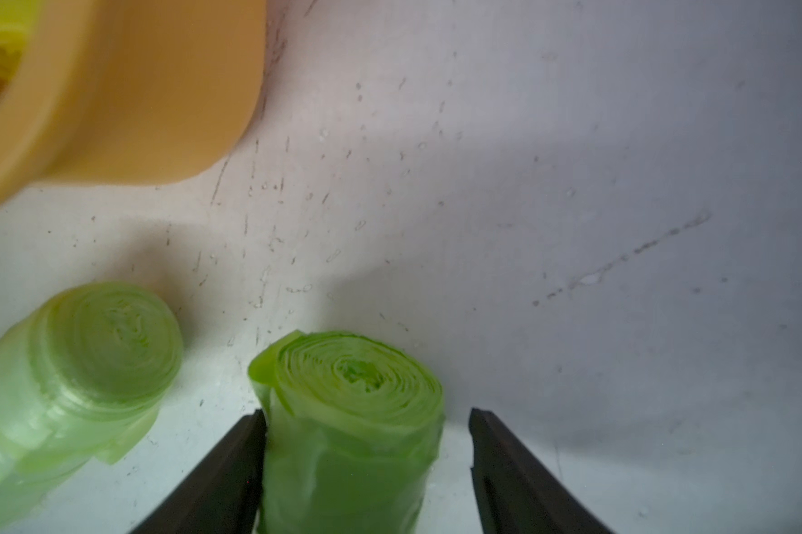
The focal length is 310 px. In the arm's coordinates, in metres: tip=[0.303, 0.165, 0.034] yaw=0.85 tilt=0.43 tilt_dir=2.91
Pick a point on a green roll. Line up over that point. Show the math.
Green roll: at (57, 399)
Spot straight below the gripper: (366, 430)
Error right in the image ≈ -0.084 m
Error up in the image ≈ 0.013 m
Image right, in the arm's axes = (cos(yaw), sin(yaw)) = (cos(0.85), sin(0.85)) = (0.660, 0.751)
Image up, in the arm's axes = (-sin(yaw), cos(yaw)) = (-0.751, 0.660)
Move = error right * image right + error up * image up = -0.084 * (0.660, 0.751) + 0.013 * (-0.751, 0.660) = (-0.065, -0.055) m
Target = tip + move = (0.303, 0.165) + (-0.065, -0.055) = (0.238, 0.110) m
Length of the move = sqrt((-0.065)^2 + (-0.055)^2) = 0.085 m
Already lined up (within 0.02 m)? 0.085 >= 0.02, so no
